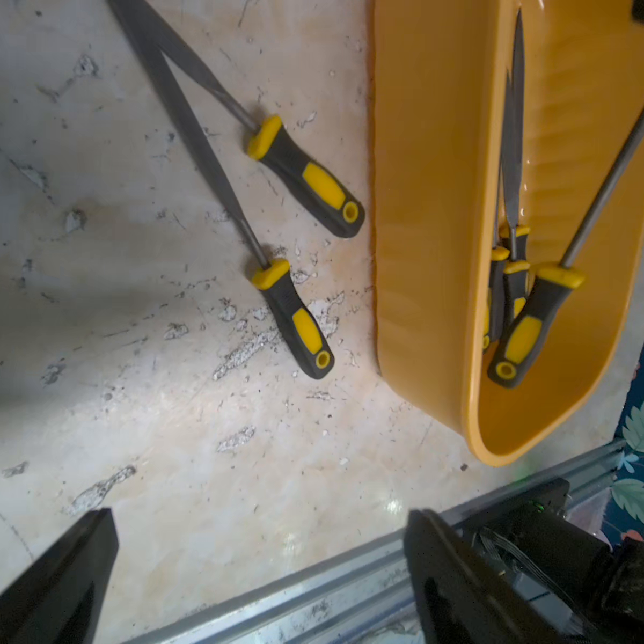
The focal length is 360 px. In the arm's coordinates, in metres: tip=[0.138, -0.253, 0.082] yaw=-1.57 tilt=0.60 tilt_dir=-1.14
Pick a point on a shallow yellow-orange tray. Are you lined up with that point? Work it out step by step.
Shallow yellow-orange tray: pixel (442, 43)
Spot straight below the gripper: (180, 412)
Offset right in the picture ≈ 0.091 m
Offset up in the picture ≈ 0.134 m
Picture right, in the arm's axes = (cos(yaw), sin(yaw)) = (cos(-1.57), sin(-1.57)) = (0.001, -1.000)
Picture up, in the arm's axes = (-sin(yaw), cos(yaw)) = (1.000, 0.001)
Move = offset right * picture right + offset up * picture up = 0.091 * (0.001, -1.000) + 0.134 * (1.000, 0.001) = (0.134, -0.091) m
New position = tip + move = (0.138, -0.253) + (0.134, -0.091) = (0.272, -0.344) m
Length of the move = sqrt(0.134^2 + (-0.091)^2) = 0.162 m
Lined up (within 0.02 m)? 0.162 >= 0.02, so no
